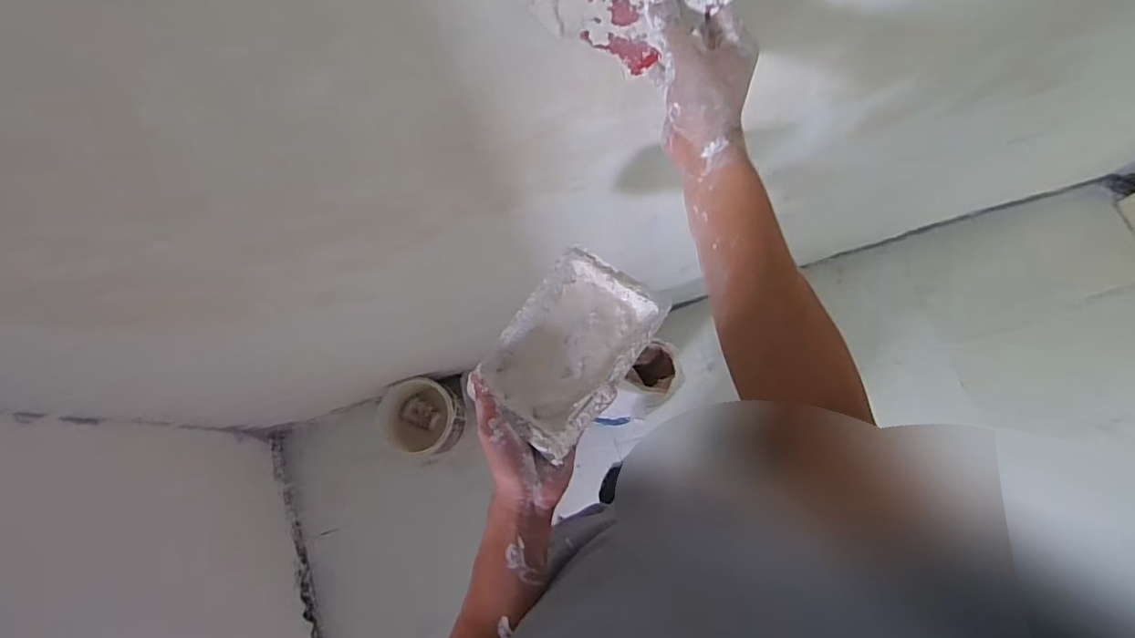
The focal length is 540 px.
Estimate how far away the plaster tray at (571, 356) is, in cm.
52.6
